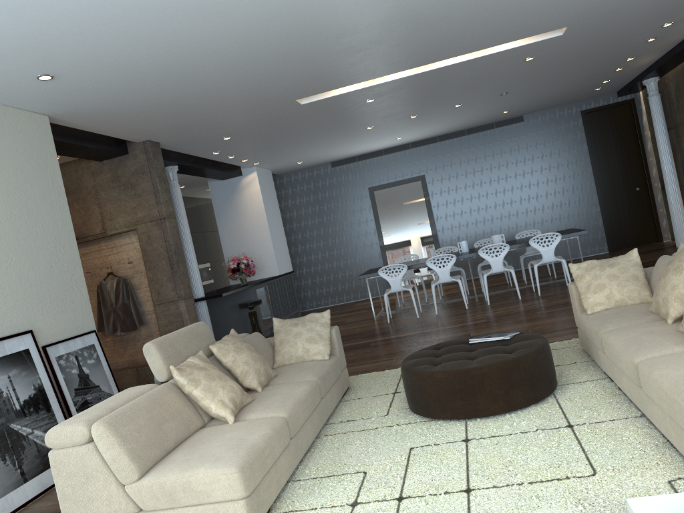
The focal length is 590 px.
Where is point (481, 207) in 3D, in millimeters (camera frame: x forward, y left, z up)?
(11989, -2832, 994)

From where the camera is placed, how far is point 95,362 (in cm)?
527

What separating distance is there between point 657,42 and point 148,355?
7.60 meters

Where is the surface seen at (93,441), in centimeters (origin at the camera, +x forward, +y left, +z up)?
(295, 124, -92)

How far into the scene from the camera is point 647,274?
4.56m

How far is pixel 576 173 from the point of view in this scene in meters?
11.6

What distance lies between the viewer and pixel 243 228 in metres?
11.1

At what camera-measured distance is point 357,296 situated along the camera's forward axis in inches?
496

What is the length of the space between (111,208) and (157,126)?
53.0 inches

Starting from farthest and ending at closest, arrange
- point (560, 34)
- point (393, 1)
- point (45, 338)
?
point (560, 34)
point (45, 338)
point (393, 1)

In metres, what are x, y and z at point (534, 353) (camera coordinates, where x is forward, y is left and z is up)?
(3.81, -1.24, -0.63)

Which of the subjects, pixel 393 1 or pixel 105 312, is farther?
pixel 105 312

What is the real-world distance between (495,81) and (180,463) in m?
6.79

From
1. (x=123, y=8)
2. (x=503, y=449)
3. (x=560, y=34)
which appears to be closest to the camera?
(x=503, y=449)

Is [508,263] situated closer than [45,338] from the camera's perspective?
No

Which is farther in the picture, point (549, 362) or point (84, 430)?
point (549, 362)

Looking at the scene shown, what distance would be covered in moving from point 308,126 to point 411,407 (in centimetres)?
525

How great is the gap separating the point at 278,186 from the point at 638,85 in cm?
718

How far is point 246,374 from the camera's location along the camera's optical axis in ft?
13.6

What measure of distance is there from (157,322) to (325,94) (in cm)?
345

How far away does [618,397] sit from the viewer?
3596mm

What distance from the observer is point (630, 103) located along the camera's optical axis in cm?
1137

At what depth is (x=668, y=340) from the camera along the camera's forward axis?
3.27m
